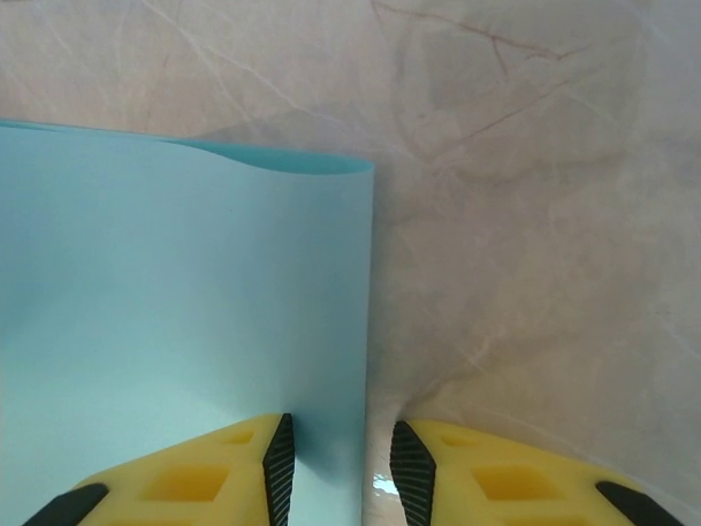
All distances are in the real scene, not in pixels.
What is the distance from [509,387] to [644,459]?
0.081 ft

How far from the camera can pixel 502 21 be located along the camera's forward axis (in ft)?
0.198

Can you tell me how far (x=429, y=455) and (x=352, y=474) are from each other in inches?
1.27

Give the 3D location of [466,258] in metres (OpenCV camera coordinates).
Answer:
(0.019, -0.001, 0.073)

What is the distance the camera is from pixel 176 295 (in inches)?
3.63

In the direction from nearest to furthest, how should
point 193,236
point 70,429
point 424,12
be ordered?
1. point 424,12
2. point 193,236
3. point 70,429

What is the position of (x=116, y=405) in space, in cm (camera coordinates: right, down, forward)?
(-5.7, 3.5, 10.9)

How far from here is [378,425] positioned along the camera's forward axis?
3.59 inches

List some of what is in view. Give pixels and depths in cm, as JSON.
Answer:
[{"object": "marble table", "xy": [532, 218], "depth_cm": 6.8}]

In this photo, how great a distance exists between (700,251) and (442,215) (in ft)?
0.117

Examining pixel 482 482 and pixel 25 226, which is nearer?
pixel 482 482

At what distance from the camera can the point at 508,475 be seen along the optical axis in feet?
0.227

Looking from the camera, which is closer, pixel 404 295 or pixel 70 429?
pixel 404 295

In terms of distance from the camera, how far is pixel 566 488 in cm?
6.1

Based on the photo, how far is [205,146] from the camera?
3.16 inches

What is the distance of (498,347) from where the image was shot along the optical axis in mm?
77

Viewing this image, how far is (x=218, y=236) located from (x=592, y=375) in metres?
0.069

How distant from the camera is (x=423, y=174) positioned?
71mm
